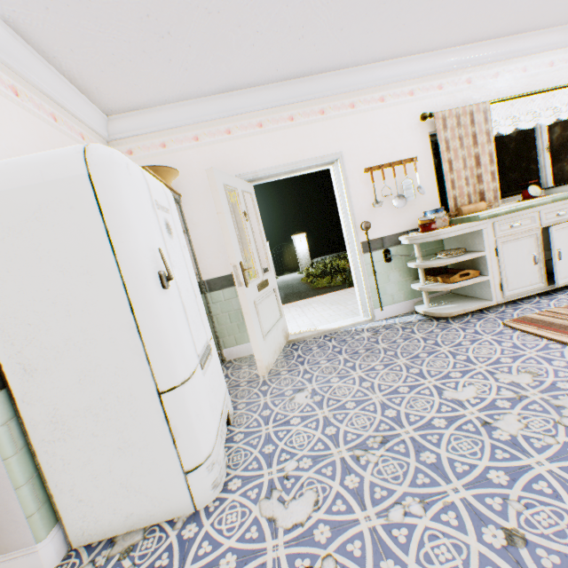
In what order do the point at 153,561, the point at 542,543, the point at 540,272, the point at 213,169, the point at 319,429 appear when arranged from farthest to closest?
1. the point at 540,272
2. the point at 213,169
3. the point at 319,429
4. the point at 153,561
5. the point at 542,543

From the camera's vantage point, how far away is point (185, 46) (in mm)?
2500

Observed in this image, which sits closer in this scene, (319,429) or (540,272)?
(319,429)

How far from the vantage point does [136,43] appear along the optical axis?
2338 mm

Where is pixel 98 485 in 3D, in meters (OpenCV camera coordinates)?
(-0.99, 1.08, 1.51)

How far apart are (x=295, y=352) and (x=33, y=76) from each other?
349cm

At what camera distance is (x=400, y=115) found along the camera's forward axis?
371 centimetres

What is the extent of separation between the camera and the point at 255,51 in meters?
2.78

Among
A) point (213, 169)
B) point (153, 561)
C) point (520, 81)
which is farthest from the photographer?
point (520, 81)

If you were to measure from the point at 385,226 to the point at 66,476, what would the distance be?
3885 millimetres

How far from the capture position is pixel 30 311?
1385 millimetres

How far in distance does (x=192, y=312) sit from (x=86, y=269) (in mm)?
715

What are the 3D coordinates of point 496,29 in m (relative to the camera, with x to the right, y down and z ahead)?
(2.54, -3.03, 3.39)

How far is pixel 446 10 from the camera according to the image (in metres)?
2.84

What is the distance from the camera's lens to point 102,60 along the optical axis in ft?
7.99

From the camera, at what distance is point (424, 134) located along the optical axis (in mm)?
3764

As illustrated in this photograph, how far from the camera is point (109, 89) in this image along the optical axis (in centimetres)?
280

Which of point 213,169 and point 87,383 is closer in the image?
point 87,383

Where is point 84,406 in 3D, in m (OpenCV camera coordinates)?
(-1.02, 0.63, 1.46)

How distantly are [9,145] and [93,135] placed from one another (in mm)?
1433

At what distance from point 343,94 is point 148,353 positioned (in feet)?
12.4

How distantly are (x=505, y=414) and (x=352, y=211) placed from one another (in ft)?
8.92

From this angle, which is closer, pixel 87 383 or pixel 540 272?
pixel 87 383
